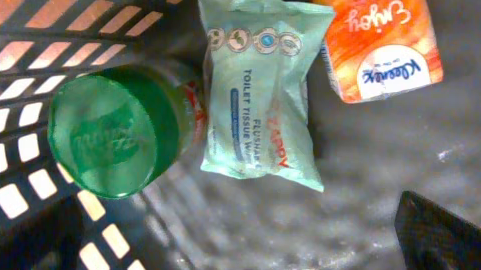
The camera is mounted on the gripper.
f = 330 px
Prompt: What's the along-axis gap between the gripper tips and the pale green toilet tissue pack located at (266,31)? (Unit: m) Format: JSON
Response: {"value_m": 0.107}

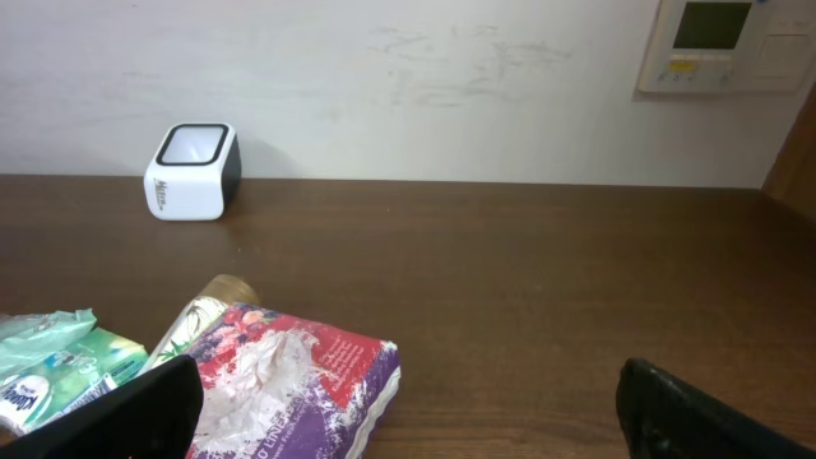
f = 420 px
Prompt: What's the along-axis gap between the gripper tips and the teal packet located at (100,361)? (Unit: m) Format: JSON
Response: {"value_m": 0.135}

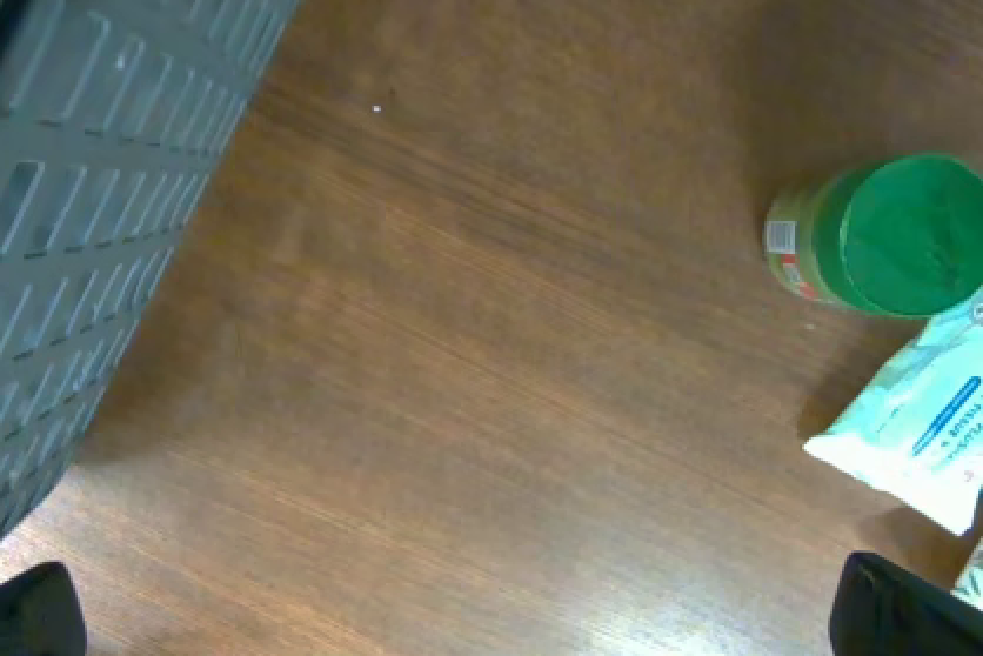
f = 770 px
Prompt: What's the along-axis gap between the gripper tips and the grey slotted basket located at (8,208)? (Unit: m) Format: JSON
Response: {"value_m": 0.099}

